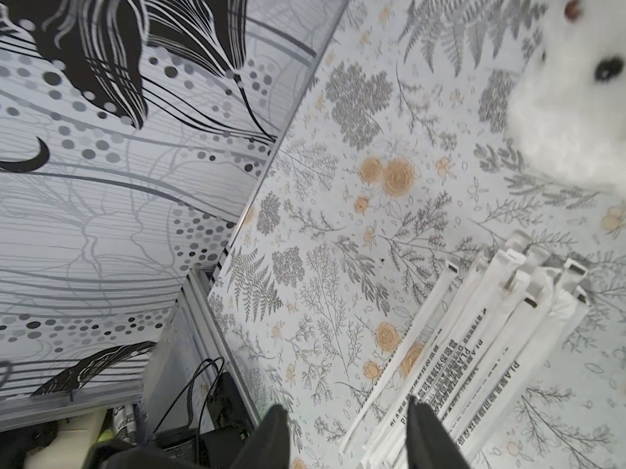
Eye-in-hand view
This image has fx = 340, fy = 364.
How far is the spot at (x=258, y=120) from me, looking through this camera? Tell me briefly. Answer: About 22.7 inches from the camera.
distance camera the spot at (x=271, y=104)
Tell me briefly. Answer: Looks like 22.5 inches.
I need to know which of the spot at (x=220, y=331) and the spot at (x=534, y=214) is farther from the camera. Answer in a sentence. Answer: The farther one is the spot at (x=220, y=331).
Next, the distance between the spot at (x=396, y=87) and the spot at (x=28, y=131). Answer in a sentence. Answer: I'd say 17.3 inches.
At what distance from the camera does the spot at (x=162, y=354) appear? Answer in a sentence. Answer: Its depth is about 28.2 inches.
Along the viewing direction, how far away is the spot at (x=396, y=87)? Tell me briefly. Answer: Depth: 14.8 inches.
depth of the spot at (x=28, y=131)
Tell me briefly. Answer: 17.4 inches from the camera.
